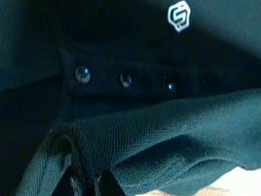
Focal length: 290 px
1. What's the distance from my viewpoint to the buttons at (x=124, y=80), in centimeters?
About 21.8cm.
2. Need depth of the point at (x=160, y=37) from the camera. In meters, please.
About 0.234m.
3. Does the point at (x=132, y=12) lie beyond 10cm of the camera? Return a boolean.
True
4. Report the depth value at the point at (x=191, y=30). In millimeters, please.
About 246mm.
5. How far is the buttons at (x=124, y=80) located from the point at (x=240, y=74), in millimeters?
About 127mm.
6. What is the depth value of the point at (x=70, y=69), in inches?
About 7.7in.
